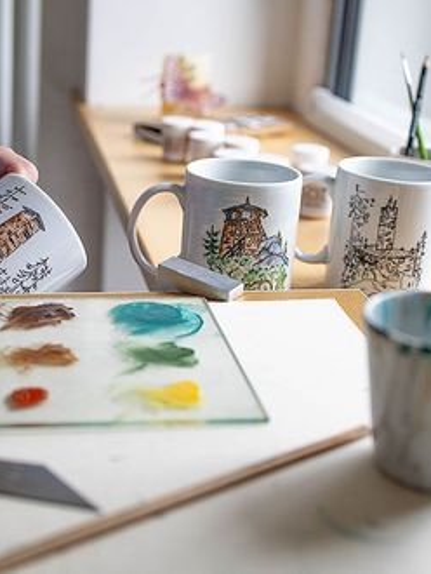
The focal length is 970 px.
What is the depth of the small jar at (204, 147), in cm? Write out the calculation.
Opposite edges: (186, 143), (222, 143)
Real size: about 4.7 cm
Apparent size = 222 - 186 = 36 px
Depth = focal length * real size / apparent size = 970 * 4.7 / 36 = 126.6 cm
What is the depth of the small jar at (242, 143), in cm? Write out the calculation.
Opposite edges: (225, 139), (260, 147)
Real size: about 4.7 cm
Apparent size = sqrt((260 - 225)^2 + (147 - 139)^2) = 36 px
Depth = focal length * real size / apparent size = 970 * 4.7 / 36 = 126.6 cm
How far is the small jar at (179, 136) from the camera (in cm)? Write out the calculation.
Opposite edges: (177, 115), (177, 162)
Real size: about 6.4 cm
Apparent size = 162 - 115 = 47 px
Depth = focal length * real size / apparent size = 970 * 6.4 / 47 = 132.1 cm
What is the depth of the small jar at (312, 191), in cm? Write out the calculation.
Opposite edges: (310, 142), (310, 219)
Real size: about 8.5 cm
Apparent size = 219 - 142 = 77 px
Depth = focal length * real size / apparent size = 970 * 8.5 / 77 = 107.1 cm
